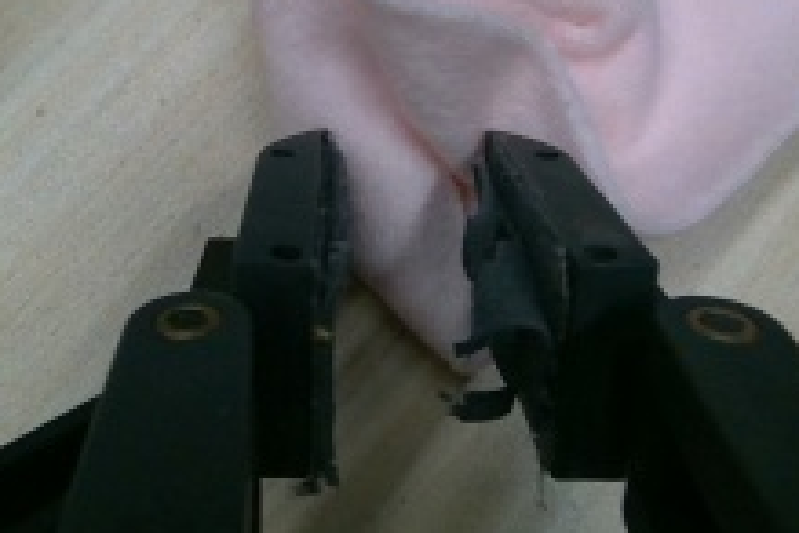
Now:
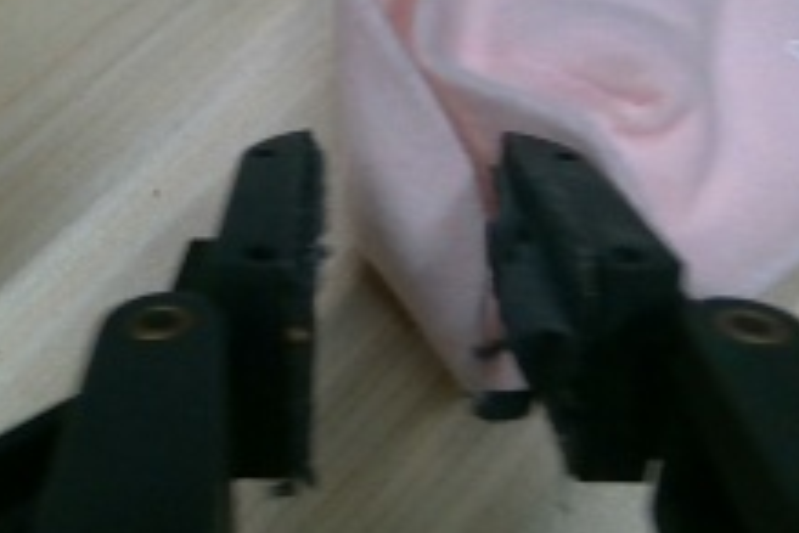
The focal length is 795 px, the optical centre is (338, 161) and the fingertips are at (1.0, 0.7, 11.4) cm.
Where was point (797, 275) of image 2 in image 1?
[744, 192]
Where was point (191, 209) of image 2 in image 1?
[79, 126]
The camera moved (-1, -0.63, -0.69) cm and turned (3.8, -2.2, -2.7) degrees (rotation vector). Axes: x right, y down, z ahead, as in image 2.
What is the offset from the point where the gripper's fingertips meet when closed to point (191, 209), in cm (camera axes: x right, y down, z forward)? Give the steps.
In image 1: (79, 126)
Lens distortion: small
Without the rotation = (79, 126) rotated by (-3.8, 2.2, 2.7) degrees = (113, 168)
Parallax in x = 113 − 191 = -78 px
Pixels from centre = 113 − 338 = -225 px
Depth = (focal length × move right − pixels from centre × move ahead) ÷ parallax = (795 × (-1) − (-225) × (-0.69)) ÷ (-78) = (-795 − 155.25) ÷ (-78) = -950.25 ÷ (-78) = 12.2 cm
Right of the camera = (x − centre x) × depth ÷ focal length = (191 − 338) × 12.2 ÷ 795 = -2.3 cm
Down from the camera = (y − centre y) × depth ÷ focal length = (209 − 161) × 12.2 ÷ 795 = 0.7 cm
Offset = (right, down, depth) − fingertips = (-2.3, 0.7, 12.2) − (1.0, 0.7, 11.4) = (-3.3, 0.0, 0.8) cm
Between the fingers? maybe
